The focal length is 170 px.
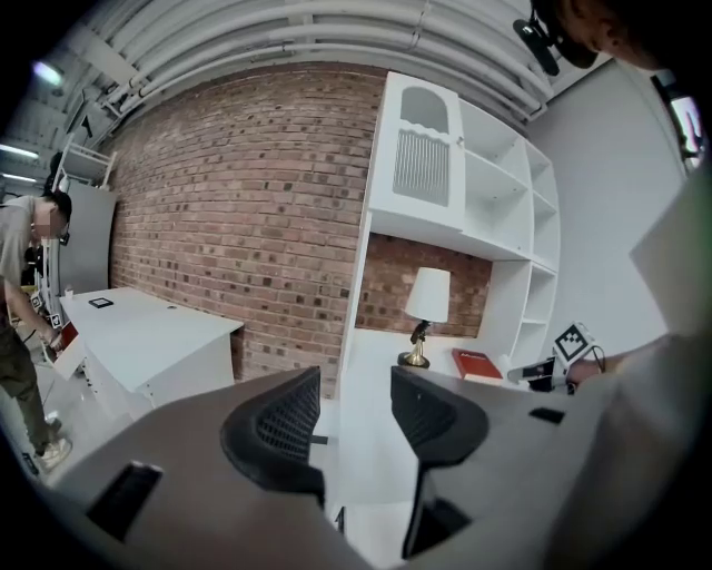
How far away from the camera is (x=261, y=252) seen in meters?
0.748

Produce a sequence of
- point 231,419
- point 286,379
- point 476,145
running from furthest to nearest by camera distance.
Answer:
point 476,145
point 286,379
point 231,419

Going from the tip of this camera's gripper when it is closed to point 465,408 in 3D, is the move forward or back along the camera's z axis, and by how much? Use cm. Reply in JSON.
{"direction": "back", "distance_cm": 6.6}

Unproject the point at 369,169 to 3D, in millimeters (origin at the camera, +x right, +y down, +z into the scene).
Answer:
(64, -435, 572)

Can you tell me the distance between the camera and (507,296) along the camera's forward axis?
0.612 metres

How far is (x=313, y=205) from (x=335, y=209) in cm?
10.8

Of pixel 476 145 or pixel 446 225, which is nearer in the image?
pixel 446 225

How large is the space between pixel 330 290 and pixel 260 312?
1.234 feet

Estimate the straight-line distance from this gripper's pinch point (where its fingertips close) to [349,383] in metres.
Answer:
0.434

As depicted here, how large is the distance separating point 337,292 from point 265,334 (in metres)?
0.439

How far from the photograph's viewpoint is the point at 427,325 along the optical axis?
1.904 feet

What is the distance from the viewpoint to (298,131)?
693 mm

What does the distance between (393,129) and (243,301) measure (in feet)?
3.164

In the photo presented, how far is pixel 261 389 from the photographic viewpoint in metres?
0.060

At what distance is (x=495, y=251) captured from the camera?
547mm

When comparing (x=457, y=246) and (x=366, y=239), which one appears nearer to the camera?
(x=366, y=239)

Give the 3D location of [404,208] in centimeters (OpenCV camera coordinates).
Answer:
(14.4, -21.0, 44.1)

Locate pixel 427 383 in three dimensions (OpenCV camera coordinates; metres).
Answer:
(0.034, 0.046, 0.067)

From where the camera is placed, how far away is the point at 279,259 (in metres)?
0.756

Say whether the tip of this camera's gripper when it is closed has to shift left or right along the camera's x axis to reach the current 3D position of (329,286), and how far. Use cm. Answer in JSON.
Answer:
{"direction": "left", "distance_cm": 11.8}

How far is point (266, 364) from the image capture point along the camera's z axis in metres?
0.805

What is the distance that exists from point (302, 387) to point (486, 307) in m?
0.976

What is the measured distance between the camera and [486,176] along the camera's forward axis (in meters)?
0.529

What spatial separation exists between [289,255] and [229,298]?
15.98 inches

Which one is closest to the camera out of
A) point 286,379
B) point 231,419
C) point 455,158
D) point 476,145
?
point 231,419

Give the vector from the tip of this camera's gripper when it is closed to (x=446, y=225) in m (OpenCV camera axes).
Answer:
(0.269, -0.225, 0.338)

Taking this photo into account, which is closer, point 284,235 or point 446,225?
point 446,225
